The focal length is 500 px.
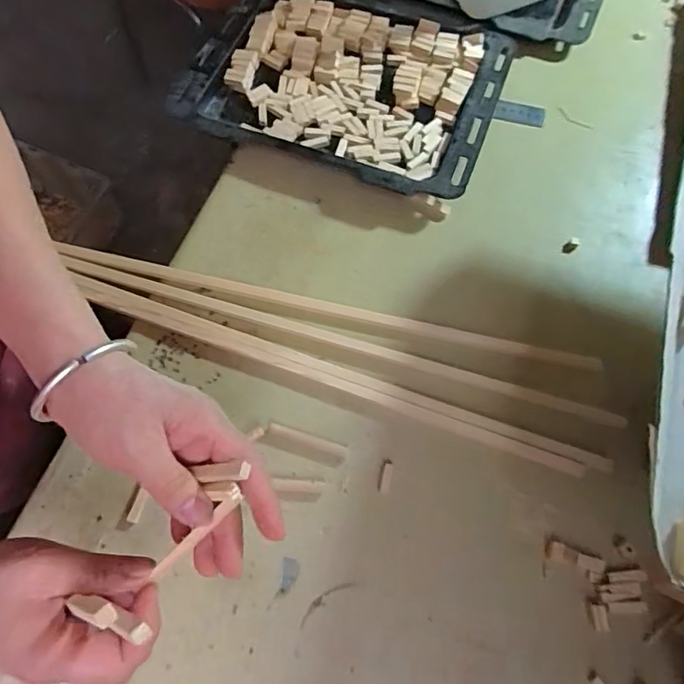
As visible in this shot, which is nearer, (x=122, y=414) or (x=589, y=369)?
(x=122, y=414)

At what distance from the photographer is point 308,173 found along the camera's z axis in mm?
570

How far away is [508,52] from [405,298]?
347mm

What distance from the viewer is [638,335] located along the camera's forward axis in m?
0.489

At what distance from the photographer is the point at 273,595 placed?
16.73 inches

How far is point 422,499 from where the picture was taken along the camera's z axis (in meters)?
0.456

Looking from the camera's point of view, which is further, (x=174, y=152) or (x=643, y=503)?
(x=174, y=152)

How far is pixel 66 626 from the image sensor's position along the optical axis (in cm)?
27.9

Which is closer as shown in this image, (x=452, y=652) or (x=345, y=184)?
(x=452, y=652)

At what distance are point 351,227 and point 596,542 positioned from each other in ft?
1.257

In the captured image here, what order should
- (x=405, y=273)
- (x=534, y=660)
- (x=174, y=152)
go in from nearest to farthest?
(x=534, y=660) → (x=405, y=273) → (x=174, y=152)

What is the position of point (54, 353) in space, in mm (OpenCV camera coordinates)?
(-168, 7, 295)

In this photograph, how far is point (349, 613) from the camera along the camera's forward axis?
0.422 metres

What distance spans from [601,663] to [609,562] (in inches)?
3.05

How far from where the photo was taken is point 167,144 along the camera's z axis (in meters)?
1.504

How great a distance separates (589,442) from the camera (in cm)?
45.8

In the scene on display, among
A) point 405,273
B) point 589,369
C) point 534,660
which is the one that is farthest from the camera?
point 405,273

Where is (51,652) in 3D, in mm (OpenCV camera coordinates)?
(-155, 166, 269)

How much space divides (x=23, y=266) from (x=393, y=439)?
0.323 meters

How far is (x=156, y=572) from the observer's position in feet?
1.037

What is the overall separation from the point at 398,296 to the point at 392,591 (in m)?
0.275

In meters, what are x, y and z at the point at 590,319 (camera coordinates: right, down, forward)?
(0.249, -0.022, 0.504)

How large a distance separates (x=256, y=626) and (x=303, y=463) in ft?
0.453
